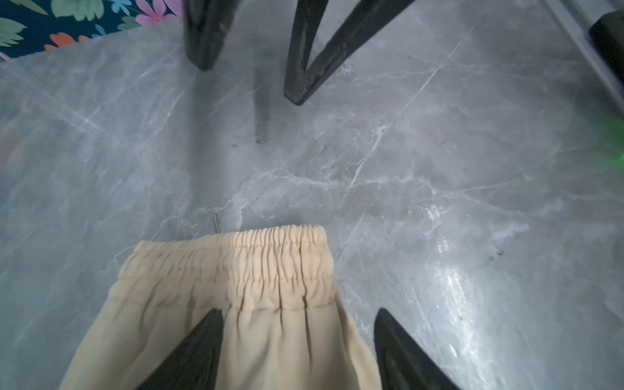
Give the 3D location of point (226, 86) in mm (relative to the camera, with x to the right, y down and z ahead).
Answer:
(-76, -107, 224)

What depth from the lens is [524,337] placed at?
12.3 cm

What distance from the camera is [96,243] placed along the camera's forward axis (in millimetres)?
186

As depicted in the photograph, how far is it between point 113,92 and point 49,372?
0.822 feet

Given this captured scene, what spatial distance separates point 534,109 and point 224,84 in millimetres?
267

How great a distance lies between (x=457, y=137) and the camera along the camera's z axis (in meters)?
0.168

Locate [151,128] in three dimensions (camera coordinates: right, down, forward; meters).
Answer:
(-0.151, -0.066, 0.221)

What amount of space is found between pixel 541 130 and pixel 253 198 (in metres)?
0.221

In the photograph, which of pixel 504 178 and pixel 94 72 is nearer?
pixel 504 178

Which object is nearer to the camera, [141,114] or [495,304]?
[495,304]

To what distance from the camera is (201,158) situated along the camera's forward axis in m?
0.198

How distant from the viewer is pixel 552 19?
0.620 feet

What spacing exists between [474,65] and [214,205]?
0.247 metres

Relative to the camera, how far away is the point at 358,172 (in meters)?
0.170

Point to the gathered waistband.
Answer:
(276, 243)

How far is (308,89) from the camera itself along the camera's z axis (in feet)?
0.379

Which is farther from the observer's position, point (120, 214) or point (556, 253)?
point (120, 214)

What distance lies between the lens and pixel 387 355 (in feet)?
0.262
